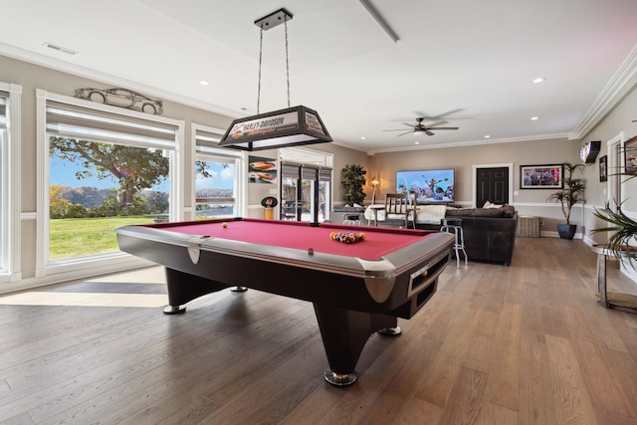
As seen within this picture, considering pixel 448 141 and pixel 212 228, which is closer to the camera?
pixel 212 228

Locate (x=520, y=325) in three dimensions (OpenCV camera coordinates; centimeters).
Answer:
(169, 95, 255)

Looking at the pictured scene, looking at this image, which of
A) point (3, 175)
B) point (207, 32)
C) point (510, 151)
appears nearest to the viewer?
point (207, 32)

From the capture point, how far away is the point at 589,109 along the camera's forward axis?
5367 mm

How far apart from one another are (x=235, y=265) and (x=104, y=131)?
3.56 meters

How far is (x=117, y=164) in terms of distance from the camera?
176 inches

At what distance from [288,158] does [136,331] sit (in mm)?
5531

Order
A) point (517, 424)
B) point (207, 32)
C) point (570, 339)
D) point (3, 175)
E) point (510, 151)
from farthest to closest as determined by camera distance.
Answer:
point (510, 151) → point (3, 175) → point (207, 32) → point (570, 339) → point (517, 424)

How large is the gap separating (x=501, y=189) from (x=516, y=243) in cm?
216

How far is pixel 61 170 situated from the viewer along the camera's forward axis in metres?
3.93

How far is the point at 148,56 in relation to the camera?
3.40m

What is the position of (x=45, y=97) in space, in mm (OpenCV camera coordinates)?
(-3158, -1335, 3512)

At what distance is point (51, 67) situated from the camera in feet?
11.7

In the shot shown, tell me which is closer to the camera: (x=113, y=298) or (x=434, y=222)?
(x=113, y=298)

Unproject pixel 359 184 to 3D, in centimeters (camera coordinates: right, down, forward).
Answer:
(126, -85, 927)

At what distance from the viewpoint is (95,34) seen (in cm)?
294

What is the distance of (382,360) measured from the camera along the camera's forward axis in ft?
6.58

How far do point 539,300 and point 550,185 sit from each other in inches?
243

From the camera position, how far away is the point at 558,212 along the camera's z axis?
7.78 metres

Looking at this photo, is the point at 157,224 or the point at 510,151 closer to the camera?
the point at 157,224

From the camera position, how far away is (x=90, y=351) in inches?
82.5

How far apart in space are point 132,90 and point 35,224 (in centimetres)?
211

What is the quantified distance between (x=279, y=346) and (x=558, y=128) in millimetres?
8150
